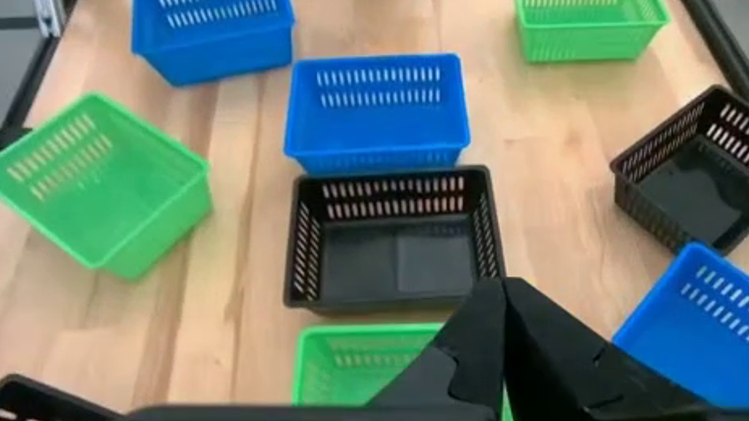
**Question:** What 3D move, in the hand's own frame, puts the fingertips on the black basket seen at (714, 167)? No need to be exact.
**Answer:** 9in to the right; 3in down; 14in forward

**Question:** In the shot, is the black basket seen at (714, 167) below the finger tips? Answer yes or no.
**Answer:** no

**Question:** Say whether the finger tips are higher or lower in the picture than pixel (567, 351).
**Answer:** higher

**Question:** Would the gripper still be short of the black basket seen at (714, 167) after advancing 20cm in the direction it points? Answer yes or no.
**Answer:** yes

